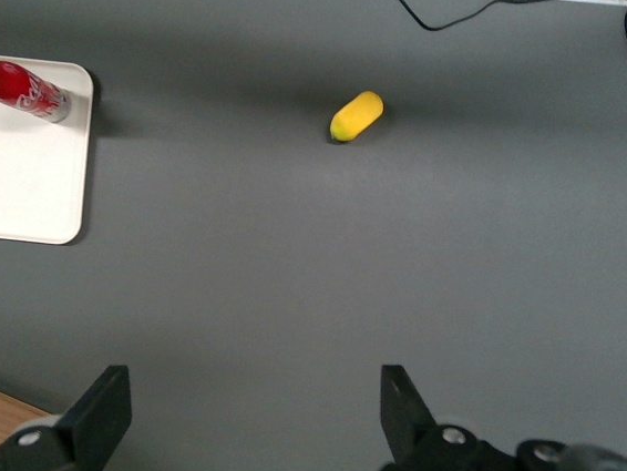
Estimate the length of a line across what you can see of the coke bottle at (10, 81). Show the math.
Actual span ≈ 5.1 cm
Edges: (0, 102), (19, 64)
Span in pixels = √((19 − 0)² + (102 − 64)²) = 42 px
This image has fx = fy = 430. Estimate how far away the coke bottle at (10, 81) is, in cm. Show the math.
Distance = focal length × actual span ÷ span in pixels = 430 × 5.1 ÷ 42 = 52.2 cm
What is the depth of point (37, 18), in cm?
62.6
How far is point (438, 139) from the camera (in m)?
0.644
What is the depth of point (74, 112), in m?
0.631
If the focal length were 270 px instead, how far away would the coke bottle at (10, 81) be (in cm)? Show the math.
Distance = focal length × actual span ÷ span in pixels = 270 × 5.1 ÷ 42 = 32.8 cm
